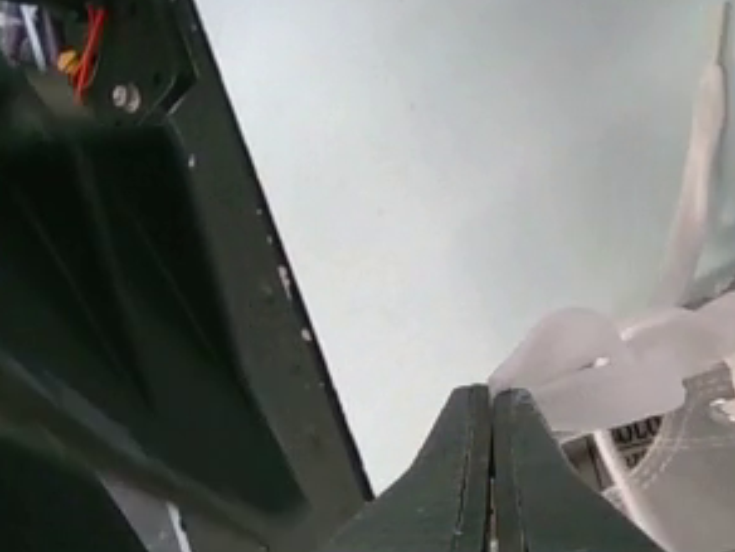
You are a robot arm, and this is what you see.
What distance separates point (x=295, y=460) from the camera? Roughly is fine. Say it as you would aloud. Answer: Forty-two centimetres
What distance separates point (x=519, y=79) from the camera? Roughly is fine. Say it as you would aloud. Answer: Thirty-three centimetres
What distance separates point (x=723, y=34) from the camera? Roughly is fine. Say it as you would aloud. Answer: Twenty-eight centimetres
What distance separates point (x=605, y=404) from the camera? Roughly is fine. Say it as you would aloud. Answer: Sixteen centimetres
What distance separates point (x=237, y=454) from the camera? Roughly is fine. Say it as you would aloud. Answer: Eighteen centimetres
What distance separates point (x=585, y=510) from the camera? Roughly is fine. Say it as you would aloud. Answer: Nine centimetres
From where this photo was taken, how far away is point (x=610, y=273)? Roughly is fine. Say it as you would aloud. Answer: Thirty-one centimetres
